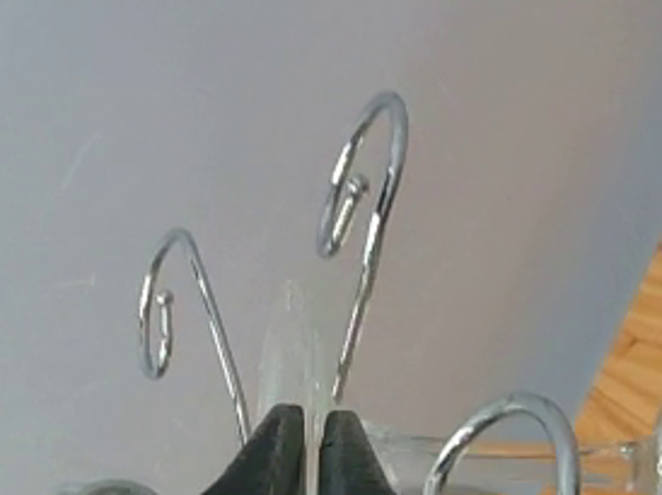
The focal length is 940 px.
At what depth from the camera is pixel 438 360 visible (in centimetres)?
62.2

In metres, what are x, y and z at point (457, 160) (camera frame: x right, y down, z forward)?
(0.081, -0.055, 0.604)

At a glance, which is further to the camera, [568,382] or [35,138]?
[568,382]

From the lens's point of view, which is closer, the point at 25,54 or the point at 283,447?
the point at 283,447

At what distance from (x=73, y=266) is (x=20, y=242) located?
0.03 m

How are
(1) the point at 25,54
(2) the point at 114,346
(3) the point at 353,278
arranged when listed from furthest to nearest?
(3) the point at 353,278
(2) the point at 114,346
(1) the point at 25,54

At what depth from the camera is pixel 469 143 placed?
605mm

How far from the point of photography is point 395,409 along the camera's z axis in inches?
24.25

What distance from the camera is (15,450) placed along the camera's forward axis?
525mm

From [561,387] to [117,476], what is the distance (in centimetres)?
31.4

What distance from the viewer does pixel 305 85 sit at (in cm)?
55.6

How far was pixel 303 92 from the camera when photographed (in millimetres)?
556

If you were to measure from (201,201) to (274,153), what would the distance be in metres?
0.05

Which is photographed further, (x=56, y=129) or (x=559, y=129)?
(x=559, y=129)

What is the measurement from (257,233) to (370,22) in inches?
5.56

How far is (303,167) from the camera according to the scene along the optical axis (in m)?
0.56

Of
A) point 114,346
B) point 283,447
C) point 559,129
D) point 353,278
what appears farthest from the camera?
point 559,129

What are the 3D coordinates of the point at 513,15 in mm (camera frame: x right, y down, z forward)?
(116, -146, 602)

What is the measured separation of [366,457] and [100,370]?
442 mm

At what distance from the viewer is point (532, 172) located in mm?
627

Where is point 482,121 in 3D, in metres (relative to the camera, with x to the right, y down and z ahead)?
(0.097, -0.080, 0.605)

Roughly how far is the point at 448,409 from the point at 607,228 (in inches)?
6.69

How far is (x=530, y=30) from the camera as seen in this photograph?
0.61 m
